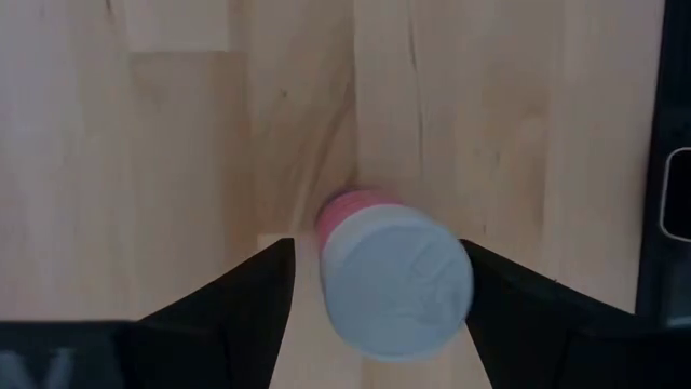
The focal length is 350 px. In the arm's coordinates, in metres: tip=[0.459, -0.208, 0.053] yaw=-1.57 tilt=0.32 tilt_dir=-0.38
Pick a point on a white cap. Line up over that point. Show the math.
White cap: pixel (398, 283)
Spot straight below the gripper: (380, 258)
Offset right in the picture ≈ -0.001 m
Offset up in the picture ≈ 0.000 m
Picture right, in the arm's axes = (cos(yaw), sin(yaw)) = (cos(-1.57), sin(-1.57)) = (0.001, -1.000)
Picture up, in the arm's axes = (-sin(yaw), cos(yaw)) = (1.000, 0.001)
Move = offset right × picture right + offset up × picture up = -0.001 × (0.001, -1.000) + 0.000 × (1.000, 0.001) = (0.000, 0.001) m
Goal = tip + move = (0.459, -0.208) + (0.000, 0.001) = (0.459, -0.207) m
Distance to move = √(0.000² + 0.001²) = 0.001 m
Already lined up (within 0.02 m)? 0.001 < 0.02, so yes
